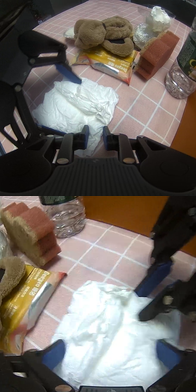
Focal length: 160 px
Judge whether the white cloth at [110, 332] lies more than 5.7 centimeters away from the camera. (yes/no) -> yes
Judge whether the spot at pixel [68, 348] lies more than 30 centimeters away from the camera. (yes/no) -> no
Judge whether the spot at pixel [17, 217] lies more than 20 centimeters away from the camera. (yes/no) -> no
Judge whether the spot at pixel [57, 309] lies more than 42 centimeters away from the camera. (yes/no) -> no
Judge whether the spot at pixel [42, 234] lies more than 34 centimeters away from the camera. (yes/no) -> no
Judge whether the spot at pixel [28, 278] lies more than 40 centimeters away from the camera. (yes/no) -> no
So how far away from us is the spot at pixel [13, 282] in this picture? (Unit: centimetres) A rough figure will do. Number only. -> 15
